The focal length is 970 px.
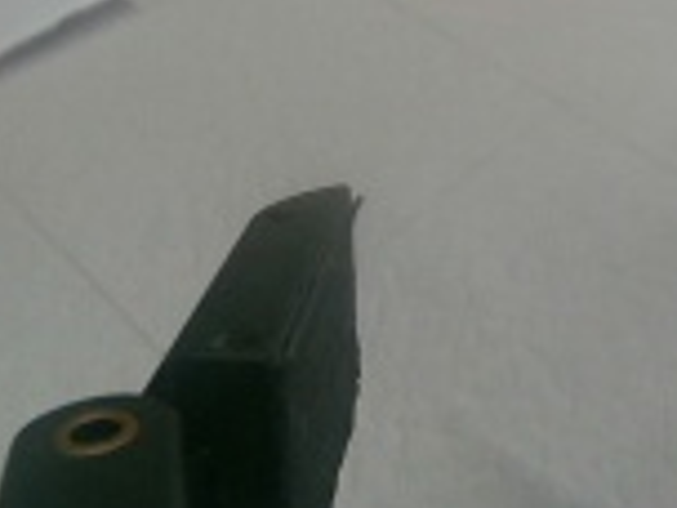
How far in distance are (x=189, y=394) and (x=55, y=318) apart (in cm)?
11.1

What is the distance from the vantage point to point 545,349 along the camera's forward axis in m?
0.160

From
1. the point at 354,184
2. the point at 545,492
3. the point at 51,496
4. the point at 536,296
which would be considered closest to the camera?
the point at 51,496

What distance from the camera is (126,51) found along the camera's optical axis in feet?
0.733

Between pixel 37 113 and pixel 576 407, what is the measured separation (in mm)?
129

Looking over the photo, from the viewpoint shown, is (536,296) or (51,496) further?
(536,296)

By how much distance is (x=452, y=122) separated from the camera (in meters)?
0.197

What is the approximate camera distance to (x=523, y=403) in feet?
0.505

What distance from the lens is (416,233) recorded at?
179 millimetres

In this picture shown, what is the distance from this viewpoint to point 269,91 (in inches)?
8.24

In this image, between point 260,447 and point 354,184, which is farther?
point 354,184

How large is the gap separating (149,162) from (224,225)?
2.5cm

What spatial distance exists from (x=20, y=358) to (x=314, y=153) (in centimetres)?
6.5

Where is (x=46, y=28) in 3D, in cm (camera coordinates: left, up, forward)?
(6.6, 5.2, 23.2)

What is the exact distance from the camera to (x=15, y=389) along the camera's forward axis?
0.554ft

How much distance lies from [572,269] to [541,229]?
0.035 feet

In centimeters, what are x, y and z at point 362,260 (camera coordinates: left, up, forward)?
(-0.5, -0.1, 17.6)

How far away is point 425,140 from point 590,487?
8.0cm

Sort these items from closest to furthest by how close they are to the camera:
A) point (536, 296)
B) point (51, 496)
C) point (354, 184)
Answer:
point (51, 496)
point (536, 296)
point (354, 184)

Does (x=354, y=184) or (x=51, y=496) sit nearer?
(x=51, y=496)

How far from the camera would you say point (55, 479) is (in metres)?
0.065

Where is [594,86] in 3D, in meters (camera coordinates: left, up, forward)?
(-0.054, 0.035, 0.198)

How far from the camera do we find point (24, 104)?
0.215m
